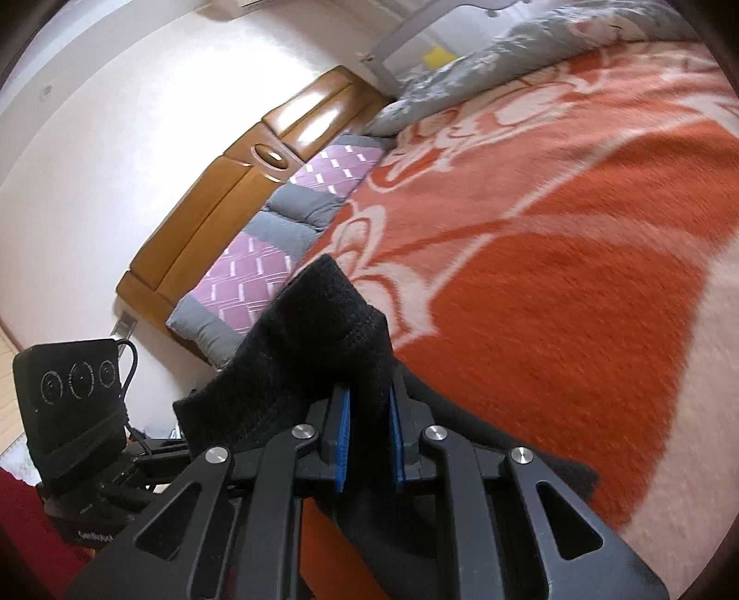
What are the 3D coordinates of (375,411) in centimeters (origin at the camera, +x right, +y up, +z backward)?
(0.4, -4.4, -11.1)

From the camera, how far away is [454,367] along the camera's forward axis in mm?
237

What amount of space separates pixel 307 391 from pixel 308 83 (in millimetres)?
1789

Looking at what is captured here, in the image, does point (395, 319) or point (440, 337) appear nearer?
point (440, 337)

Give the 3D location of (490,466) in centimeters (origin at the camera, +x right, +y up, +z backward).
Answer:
(3.5, -4.6, -6.6)

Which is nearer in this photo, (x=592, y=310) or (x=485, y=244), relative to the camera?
(x=592, y=310)

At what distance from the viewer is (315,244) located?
38.17 inches

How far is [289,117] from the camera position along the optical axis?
119.7 centimetres

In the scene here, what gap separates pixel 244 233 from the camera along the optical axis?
102.9cm

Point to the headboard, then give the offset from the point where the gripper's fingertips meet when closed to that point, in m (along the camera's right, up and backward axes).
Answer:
(259, 185), offset (-0.472, 0.561, -0.980)

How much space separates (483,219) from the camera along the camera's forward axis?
33.5cm

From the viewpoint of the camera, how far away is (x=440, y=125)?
78.8 centimetres

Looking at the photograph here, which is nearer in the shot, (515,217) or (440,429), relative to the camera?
(440,429)

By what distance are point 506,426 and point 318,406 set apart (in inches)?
5.45

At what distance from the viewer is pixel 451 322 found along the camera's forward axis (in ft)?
0.90

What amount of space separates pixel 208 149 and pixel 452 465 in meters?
1.45

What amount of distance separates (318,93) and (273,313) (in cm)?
169.7

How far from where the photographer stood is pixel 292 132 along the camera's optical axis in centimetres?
120.0
